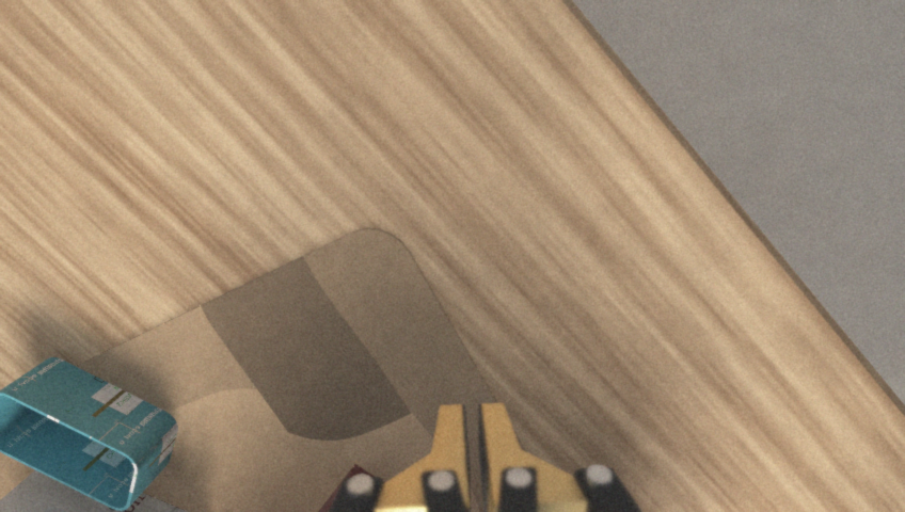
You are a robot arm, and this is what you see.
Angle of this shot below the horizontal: 64 deg
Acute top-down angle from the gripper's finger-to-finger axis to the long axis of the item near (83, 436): 25 deg
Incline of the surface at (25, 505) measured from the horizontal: 90 deg
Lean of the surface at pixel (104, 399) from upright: 0 deg
